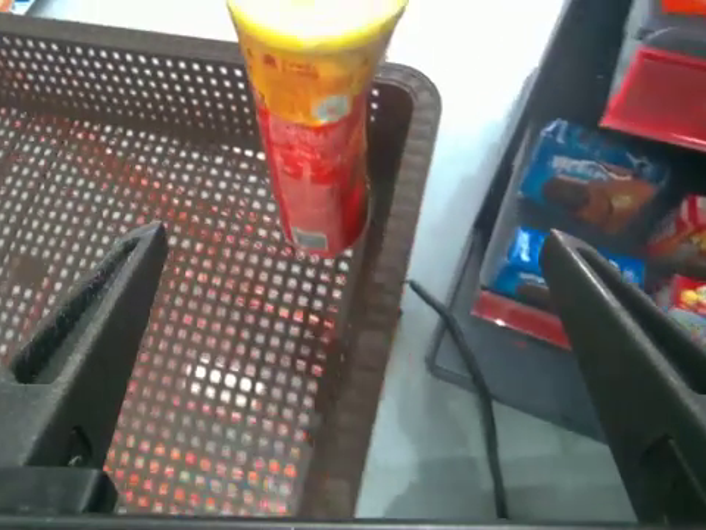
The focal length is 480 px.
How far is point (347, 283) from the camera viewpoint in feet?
1.124

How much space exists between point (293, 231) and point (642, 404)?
9.25 inches

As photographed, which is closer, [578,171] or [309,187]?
[309,187]

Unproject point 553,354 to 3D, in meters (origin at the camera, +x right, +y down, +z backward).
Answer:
(0.396, 0.177, -0.983)

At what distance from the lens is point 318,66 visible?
17.4cm

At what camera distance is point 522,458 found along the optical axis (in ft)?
3.238

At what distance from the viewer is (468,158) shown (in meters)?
1.232

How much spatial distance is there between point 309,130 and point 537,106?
56.6cm

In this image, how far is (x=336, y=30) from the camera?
16.4 cm

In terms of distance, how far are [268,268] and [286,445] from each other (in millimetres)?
122

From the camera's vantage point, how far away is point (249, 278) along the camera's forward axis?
1.131 feet

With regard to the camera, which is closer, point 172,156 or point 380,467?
point 172,156

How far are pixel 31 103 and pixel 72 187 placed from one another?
9.6 cm

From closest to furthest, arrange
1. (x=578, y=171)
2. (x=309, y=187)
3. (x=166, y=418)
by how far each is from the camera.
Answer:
(x=309, y=187), (x=166, y=418), (x=578, y=171)

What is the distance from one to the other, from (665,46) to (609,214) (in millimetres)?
404

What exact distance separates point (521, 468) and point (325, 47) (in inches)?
39.68

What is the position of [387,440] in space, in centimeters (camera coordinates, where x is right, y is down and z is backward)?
(7.0, 36.5, -100.1)

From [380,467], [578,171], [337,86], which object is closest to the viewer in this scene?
[337,86]

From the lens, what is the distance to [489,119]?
1.248 meters

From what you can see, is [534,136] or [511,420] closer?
[534,136]

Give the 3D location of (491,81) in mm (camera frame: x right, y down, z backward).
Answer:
(356, -473, -1275)

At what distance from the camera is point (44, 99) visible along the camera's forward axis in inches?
15.31

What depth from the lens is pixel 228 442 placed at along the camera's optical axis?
0.308 meters
